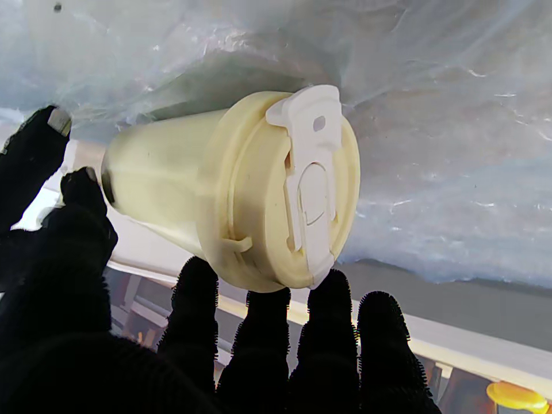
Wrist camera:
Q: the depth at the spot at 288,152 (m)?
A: I'd say 0.094 meters.
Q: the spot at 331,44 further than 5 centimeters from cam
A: yep
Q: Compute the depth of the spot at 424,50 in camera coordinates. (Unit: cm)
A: The depth is 10.8 centimeters.
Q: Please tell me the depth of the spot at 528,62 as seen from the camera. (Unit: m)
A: It's roughly 0.104 meters from the lens.
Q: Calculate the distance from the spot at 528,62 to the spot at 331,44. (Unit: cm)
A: Around 6.0 centimeters, point to point.
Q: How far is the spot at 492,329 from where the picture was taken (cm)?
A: About 44.1 centimeters from the camera.
